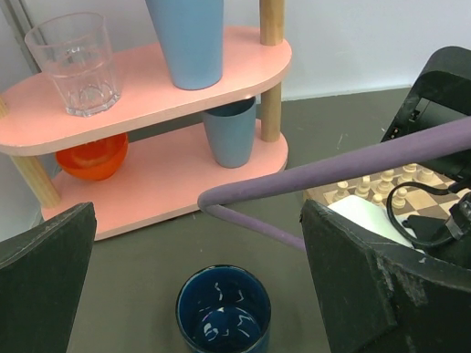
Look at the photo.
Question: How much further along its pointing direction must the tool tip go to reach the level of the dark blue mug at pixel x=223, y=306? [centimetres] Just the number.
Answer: 5.2

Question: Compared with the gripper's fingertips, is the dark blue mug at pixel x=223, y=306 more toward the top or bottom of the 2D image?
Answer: bottom

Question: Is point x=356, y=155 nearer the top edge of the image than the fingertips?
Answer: yes

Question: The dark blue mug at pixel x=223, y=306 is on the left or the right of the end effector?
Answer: right

